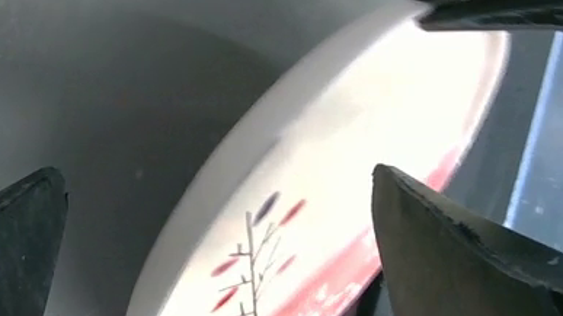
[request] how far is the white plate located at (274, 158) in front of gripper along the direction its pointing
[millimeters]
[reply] 8 mm.
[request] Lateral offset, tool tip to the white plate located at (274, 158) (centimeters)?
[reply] My estimate is 1.6 cm to the right.
